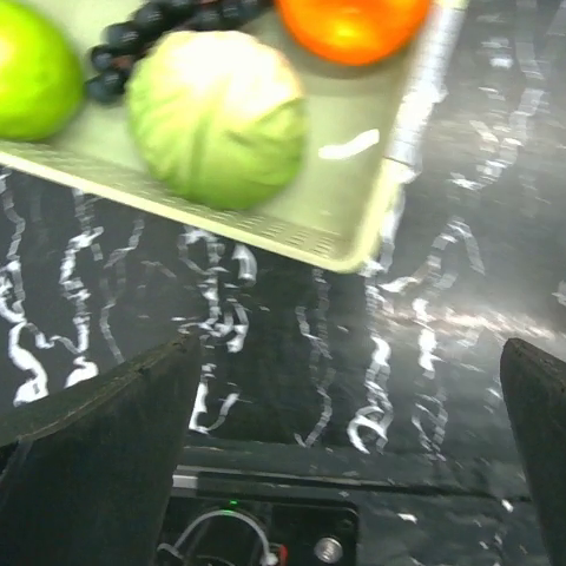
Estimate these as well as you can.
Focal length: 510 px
Prompt: The green food at (214, 93) is how far from the camera, in centimetres? Use a full sentence.
Response: The range from the camera to the green food at (214, 93) is 24.5 centimetres.

Prompt: gripper aperture needed for the green food at (214, 93), in centimetres? Use a full sentence.
Response: To grasp the green food at (214, 93), the gripper must open about 9.1 centimetres.

Prompt: How far back from the lens is the tomato at (353, 32), in centimetres? Use a full sentence.
Response: The z-distance from the camera to the tomato at (353, 32) is 28.2 centimetres.

